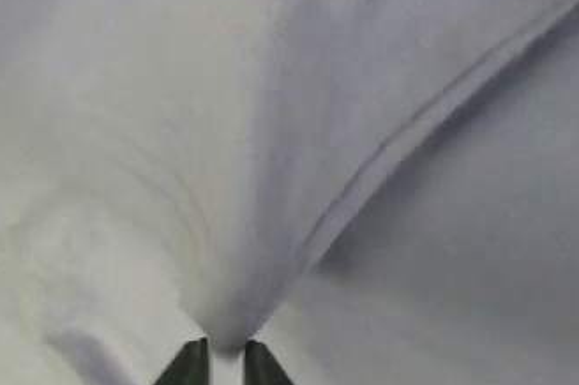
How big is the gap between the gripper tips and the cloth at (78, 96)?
around 8.0 cm
